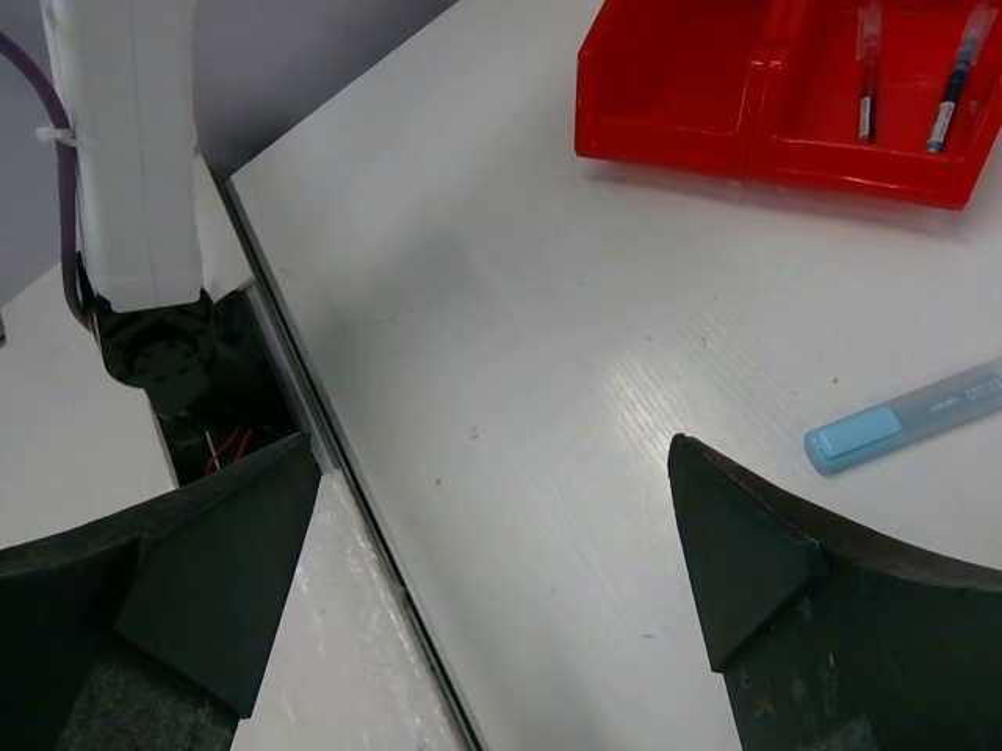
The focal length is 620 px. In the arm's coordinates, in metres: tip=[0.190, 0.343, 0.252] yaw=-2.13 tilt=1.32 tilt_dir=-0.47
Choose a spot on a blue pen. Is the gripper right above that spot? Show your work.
Blue pen: at (968, 395)
Going straight down, the gripper lands at: (644, 568)
Offset right in the image: about 0.175 m
Offset up in the image: about 0.078 m
Image right, in the arm's axes = (cos(yaw), sin(yaw)) = (cos(-2.13), sin(-2.13)) = (-0.531, -0.848)
Image up, in the arm's axes = (-sin(yaw), cos(yaw)) = (0.848, -0.531)
Move = offset right * image right + offset up * image up = 0.175 * (-0.531, -0.848) + 0.078 * (0.848, -0.531) = (-0.027, -0.190) m
Goal = tip + move = (0.190, 0.343) + (-0.027, -0.190) = (0.163, 0.153) m
Length of the move = sqrt((-0.027)^2 + (-0.190)^2) = 0.192 m
Lined up (within 0.02 m)? 0.192 >= 0.02, so no
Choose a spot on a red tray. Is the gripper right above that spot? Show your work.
Red tray: at (714, 86)
Going straight down, the gripper lands at: (644, 568)
Offset right in the image: about 0.082 m
Offset up in the image: about 0.333 m
Image right, in the arm's axes = (cos(yaw), sin(yaw)) = (cos(-2.13), sin(-2.13)) = (-0.531, -0.848)
Image up, in the arm's axes = (-sin(yaw), cos(yaw)) = (0.848, -0.531)
Move = offset right * image right + offset up * image up = 0.082 * (-0.531, -0.848) + 0.333 * (0.848, -0.531) = (0.239, -0.246) m
Goal = tip + move = (0.190, 0.343) + (0.239, -0.246) = (0.429, 0.097) m
Length of the move = sqrt(0.239^2 + (-0.246)^2) = 0.343 m
Lined up (within 0.02 m)? 0.343 >= 0.02, so no
